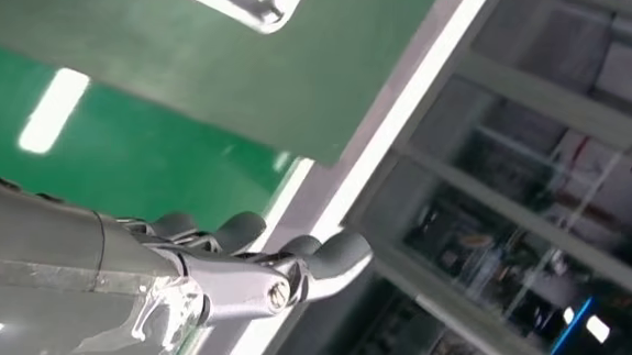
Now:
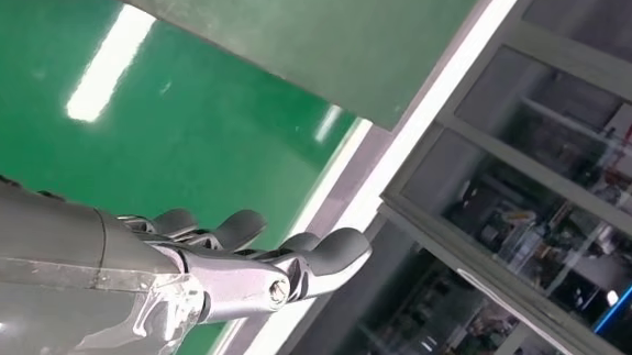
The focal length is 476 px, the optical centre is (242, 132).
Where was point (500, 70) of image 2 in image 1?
[453, 98]
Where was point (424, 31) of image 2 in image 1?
[359, 68]
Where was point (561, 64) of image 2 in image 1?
[508, 92]
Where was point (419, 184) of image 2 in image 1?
[378, 210]
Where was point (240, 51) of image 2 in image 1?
[154, 95]
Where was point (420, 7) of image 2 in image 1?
[352, 44]
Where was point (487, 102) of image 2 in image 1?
[441, 129]
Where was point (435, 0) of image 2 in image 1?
[368, 37]
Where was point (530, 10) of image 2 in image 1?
[478, 40]
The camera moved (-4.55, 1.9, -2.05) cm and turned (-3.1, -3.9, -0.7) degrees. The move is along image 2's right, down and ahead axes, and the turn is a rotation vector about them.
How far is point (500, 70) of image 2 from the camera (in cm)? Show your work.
In image 1: (453, 98)
Lens distortion: small
Corrected for the turn = (453, 98) rotated by (3.1, 3.9, 0.7) degrees = (495, 73)
Shift in x = 495 − 500 = -5 px, too small to triangulate
Depth ≈ 236.4 cm
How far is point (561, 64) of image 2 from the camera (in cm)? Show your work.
In image 1: (508, 92)
Lens distortion: small
Corrected for the turn = (508, 92) rotated by (3.1, 3.9, 0.7) degrees = (555, 67)
Shift in x = 555 − 561 = -6 px, too small to triangulate
Depth ≈ 220.6 cm
